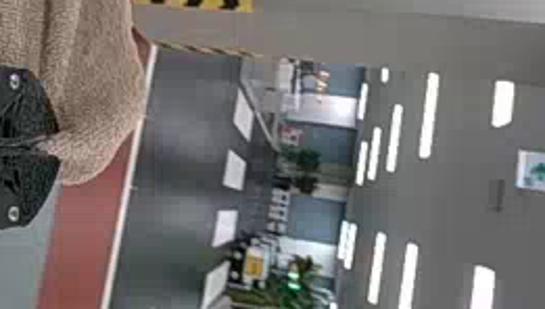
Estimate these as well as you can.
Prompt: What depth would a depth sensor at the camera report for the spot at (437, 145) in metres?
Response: approx. 5.9 m

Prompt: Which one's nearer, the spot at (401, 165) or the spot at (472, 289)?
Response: the spot at (472, 289)

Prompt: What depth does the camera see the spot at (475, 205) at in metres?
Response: approx. 4.3 m

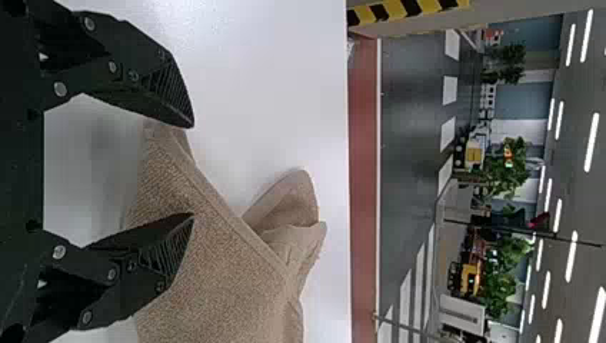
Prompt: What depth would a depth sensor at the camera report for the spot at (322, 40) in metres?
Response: approx. 0.4 m

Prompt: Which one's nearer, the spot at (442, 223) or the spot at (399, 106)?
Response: the spot at (399, 106)

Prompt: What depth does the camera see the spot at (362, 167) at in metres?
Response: approx. 2.7 m

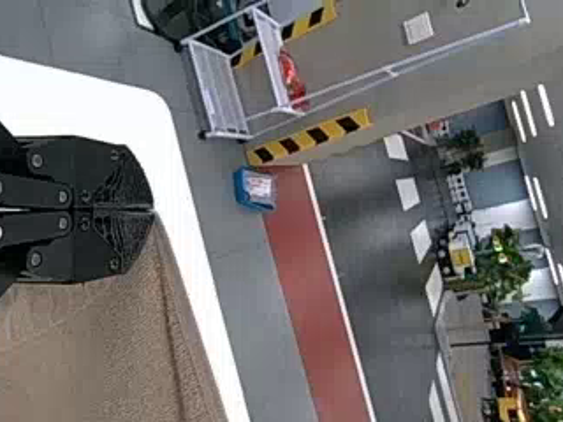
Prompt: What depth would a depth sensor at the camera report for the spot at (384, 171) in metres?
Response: approx. 5.9 m

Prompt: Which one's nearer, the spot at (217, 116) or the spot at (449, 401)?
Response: the spot at (217, 116)

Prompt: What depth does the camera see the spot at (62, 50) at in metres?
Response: approx. 1.4 m

